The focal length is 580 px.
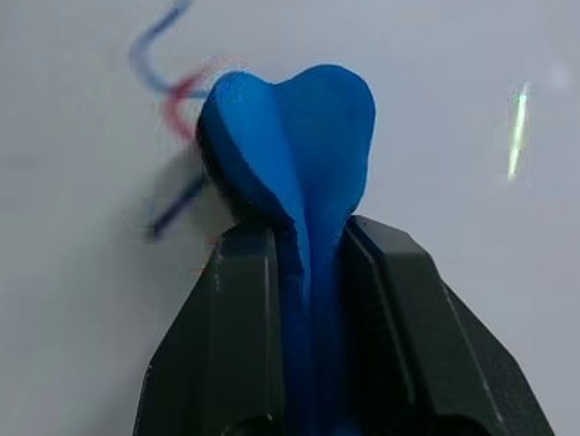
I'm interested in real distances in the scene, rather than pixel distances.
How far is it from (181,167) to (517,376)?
0.241 feet

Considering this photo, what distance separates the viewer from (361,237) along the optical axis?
8.6 centimetres

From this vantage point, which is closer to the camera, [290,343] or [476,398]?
[476,398]

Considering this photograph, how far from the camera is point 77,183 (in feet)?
0.37

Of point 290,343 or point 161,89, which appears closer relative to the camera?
point 290,343

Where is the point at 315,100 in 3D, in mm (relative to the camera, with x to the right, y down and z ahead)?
(5, -22, 106)

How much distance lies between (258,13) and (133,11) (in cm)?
2.7

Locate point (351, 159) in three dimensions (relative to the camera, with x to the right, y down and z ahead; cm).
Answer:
(1.0, -1.0, 10.0)

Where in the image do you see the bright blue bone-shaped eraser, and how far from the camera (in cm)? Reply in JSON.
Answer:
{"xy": [293, 152], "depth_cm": 10.4}

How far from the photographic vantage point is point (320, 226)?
0.307ft

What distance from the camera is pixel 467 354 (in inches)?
2.67

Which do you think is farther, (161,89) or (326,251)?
(161,89)

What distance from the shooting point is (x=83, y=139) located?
114 mm

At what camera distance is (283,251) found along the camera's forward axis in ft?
0.30

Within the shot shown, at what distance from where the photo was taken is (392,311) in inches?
2.80

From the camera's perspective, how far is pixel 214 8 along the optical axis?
0.397 ft

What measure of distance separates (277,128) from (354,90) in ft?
0.05
